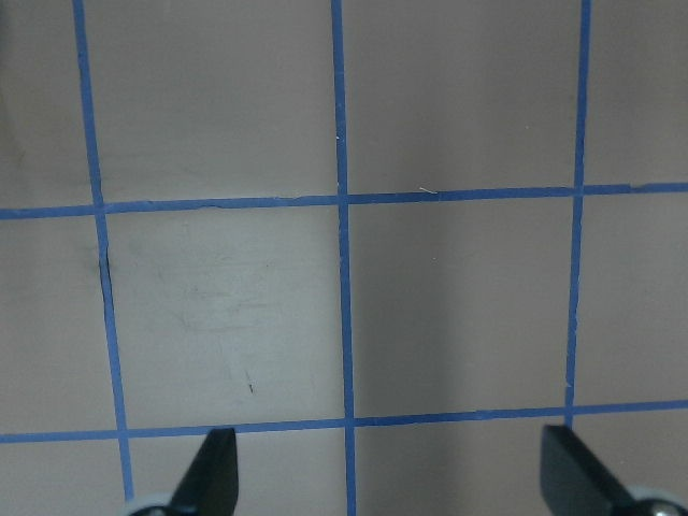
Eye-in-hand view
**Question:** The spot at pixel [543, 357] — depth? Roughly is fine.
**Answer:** 53 cm

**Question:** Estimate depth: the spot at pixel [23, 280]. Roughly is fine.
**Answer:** 50 cm

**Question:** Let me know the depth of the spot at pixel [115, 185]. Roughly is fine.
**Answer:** 49 cm

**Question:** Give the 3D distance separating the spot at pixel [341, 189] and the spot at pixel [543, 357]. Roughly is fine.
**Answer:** 28 cm

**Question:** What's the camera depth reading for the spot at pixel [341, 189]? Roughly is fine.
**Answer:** 50 cm

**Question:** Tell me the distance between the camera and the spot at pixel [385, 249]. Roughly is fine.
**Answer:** 51 cm

